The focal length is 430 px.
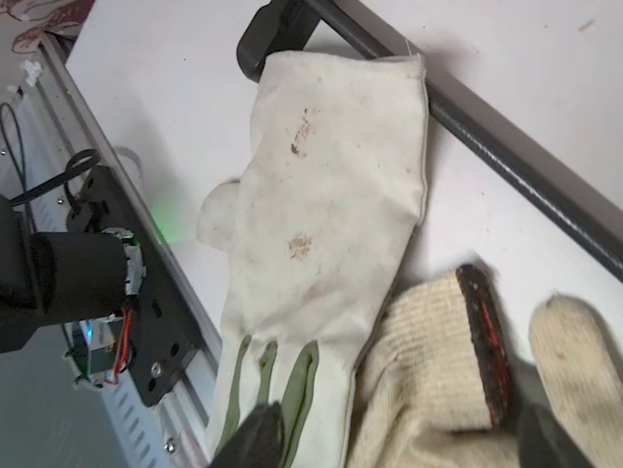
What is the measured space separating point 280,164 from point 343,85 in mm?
65

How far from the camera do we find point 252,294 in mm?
302

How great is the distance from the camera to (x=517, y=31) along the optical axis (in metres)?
0.195

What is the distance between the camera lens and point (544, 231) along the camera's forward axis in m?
0.188

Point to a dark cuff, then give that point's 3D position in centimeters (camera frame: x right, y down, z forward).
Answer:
[484,342], at (8.1, 4.7, 19.4)

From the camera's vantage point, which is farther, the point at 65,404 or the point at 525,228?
the point at 65,404

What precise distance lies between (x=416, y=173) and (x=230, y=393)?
18.0 centimetres

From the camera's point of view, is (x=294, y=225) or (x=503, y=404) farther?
(x=294, y=225)

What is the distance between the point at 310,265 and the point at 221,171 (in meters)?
0.112

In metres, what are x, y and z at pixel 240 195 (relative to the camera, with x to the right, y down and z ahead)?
(-0.045, -0.025, 0.297)

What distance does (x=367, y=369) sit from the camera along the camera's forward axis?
22.2cm

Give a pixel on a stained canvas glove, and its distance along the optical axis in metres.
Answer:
(338,197), 0.263 metres

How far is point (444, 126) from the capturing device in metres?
0.204

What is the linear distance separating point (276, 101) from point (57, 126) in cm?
33.6

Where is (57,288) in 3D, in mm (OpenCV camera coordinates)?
(-168, 31, 336)

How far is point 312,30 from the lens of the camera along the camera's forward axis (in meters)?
0.281

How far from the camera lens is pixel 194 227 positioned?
14.04 inches

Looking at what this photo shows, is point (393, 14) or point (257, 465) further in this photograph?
point (393, 14)

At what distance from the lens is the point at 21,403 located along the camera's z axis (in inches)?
19.93
